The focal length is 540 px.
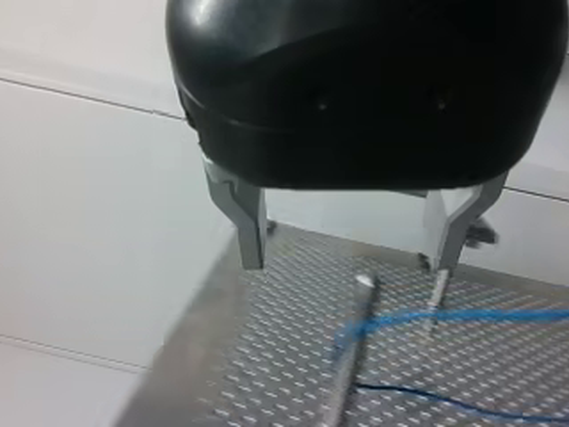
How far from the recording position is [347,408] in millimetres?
275

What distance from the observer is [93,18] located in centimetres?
135.9

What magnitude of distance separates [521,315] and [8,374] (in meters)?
1.227

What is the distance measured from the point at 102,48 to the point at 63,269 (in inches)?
21.74

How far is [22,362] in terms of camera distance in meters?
1.390

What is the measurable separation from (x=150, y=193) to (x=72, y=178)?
184 mm

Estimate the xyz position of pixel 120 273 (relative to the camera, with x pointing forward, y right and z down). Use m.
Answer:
(1.336, -0.401, 0.146)

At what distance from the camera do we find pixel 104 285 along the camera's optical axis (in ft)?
4.441

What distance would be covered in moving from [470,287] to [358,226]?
1.789 feet

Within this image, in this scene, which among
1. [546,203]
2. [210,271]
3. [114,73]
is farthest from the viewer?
[114,73]

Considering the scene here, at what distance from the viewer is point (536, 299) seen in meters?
0.673

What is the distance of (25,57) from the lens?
1413mm

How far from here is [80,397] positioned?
1.309m

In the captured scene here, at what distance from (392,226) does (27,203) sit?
2.804 ft

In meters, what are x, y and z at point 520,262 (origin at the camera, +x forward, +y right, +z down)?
(1.187, 0.527, 0.109)

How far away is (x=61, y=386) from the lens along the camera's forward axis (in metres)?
1.332

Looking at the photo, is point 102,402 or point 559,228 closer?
point 559,228

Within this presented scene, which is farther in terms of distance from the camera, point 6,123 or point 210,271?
point 6,123

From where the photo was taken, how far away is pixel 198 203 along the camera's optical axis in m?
1.250

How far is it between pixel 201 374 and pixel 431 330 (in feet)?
0.830

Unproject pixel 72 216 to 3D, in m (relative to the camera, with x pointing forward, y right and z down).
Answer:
(1.304, -0.501, 0.007)

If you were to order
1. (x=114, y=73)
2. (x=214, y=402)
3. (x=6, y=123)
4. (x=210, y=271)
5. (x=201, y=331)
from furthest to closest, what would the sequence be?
(x=114, y=73)
(x=6, y=123)
(x=210, y=271)
(x=201, y=331)
(x=214, y=402)

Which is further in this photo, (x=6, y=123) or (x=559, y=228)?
(x=6, y=123)
